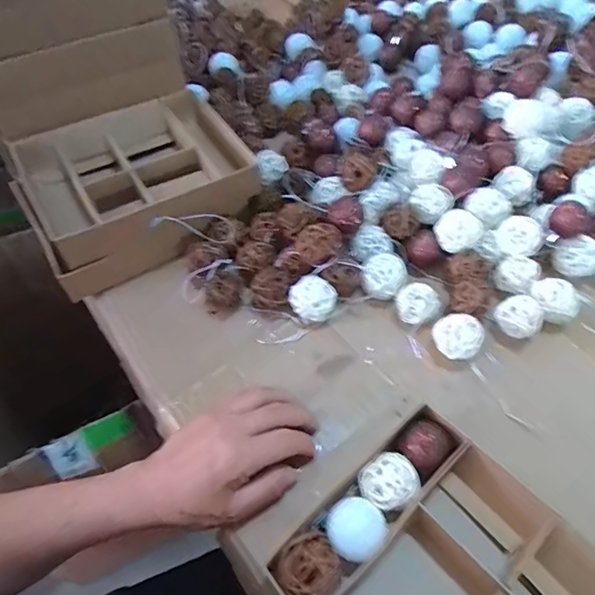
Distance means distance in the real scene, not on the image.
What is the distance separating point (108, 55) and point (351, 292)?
13.34 inches

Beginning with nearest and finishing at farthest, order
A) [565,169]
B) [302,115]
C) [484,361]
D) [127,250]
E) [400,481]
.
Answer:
[400,481], [484,361], [127,250], [565,169], [302,115]

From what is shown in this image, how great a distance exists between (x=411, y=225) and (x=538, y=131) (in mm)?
201

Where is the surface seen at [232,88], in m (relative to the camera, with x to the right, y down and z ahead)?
(-0.084, -0.271, 0.604)

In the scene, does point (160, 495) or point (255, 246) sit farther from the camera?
point (255, 246)

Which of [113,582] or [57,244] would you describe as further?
[113,582]

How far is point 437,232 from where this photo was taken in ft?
1.443

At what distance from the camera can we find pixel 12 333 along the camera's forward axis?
2.869 ft

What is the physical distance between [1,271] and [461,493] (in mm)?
747

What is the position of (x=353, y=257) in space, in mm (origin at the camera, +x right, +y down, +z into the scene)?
(55, -39, 451)

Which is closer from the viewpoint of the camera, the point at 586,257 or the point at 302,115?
the point at 586,257

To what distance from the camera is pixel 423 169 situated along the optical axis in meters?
0.482

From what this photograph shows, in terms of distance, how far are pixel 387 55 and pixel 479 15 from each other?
0.146 metres

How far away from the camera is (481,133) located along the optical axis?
20.41 inches

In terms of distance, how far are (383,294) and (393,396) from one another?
0.094 meters

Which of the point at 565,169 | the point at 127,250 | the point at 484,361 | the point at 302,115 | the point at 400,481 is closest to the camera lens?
the point at 400,481

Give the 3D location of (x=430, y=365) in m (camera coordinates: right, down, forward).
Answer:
(0.119, 0.060, 0.410)

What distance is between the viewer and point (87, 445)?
1.846 feet

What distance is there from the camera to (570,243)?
0.445m

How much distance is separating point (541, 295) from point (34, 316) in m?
0.841

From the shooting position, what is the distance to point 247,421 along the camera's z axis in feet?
1.132

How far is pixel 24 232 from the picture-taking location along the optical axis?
726 mm

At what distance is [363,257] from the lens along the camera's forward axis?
0.449 m
